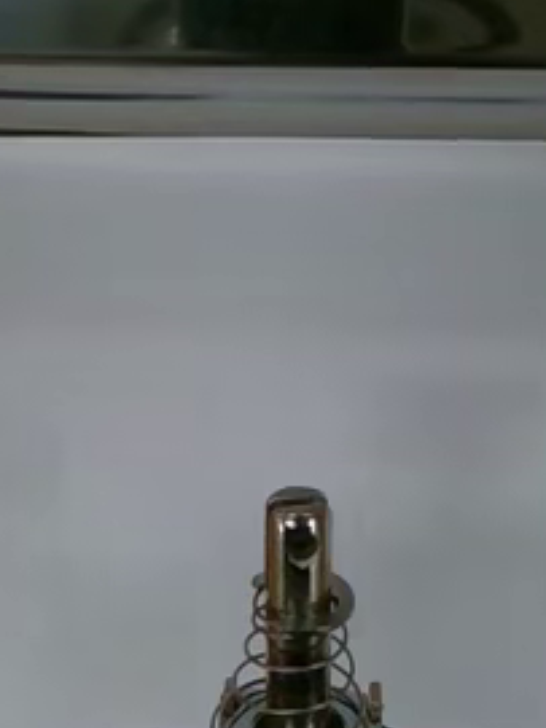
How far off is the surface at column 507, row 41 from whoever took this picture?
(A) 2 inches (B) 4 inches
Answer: (B)
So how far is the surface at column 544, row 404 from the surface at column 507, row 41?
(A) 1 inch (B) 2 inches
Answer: (B)
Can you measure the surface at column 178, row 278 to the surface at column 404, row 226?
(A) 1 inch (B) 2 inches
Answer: (A)
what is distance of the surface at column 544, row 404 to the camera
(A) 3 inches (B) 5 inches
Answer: (B)
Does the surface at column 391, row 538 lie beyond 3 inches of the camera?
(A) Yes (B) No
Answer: (A)
